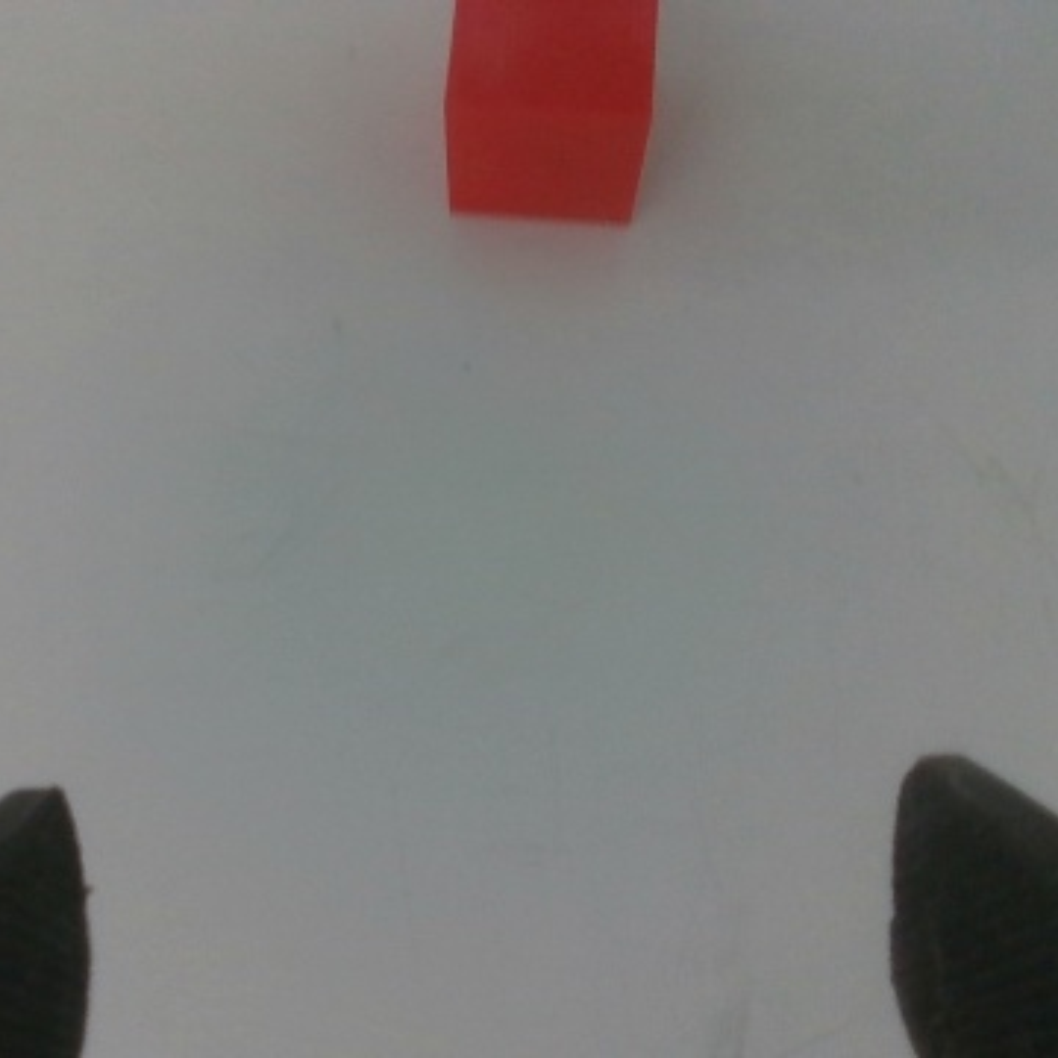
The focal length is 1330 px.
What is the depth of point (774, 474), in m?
0.346
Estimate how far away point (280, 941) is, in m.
0.313
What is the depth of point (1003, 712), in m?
0.324
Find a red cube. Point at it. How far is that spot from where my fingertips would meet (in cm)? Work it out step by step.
Where the fingertips would meet: pixel (502, 876), depth ≈ 11.9 cm
Red cube: pixel (545, 107), depth ≈ 32.4 cm
Ahead = object depth - fingertip depth = 32.4 - 11.9 = 20.5 cm
Right of the fingertips ≈ 1.7 cm
Down from the fingertips ≈ -13.4 cm
Distance = √(ahead² + right² + down²) = √(20.5² + 1.7² + (-13.4)²) = 24.5 cm
